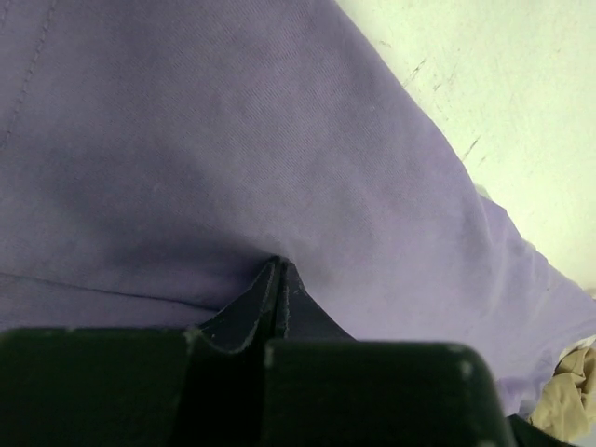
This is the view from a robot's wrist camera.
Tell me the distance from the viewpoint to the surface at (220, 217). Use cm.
12.5 centimetres
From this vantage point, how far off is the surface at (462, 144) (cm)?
18.3 centimetres
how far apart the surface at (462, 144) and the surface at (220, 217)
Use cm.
13.0 centimetres
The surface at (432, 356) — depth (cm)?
3.3 centimetres
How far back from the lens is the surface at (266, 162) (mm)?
126 millimetres
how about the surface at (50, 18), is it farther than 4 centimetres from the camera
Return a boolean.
True
